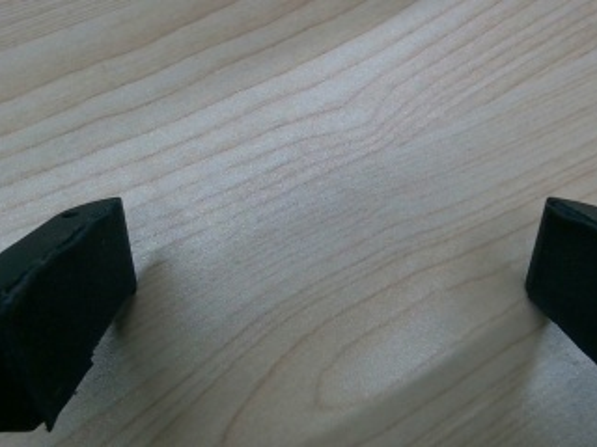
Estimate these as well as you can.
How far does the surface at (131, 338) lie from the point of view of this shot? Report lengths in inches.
3.6 inches

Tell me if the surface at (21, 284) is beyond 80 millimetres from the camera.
no

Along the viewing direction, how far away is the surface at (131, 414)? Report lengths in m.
0.087 metres

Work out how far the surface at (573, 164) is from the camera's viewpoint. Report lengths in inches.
4.3 inches

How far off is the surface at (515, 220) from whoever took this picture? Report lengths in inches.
4.0 inches

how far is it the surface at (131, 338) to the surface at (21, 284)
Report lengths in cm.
4.1 centimetres

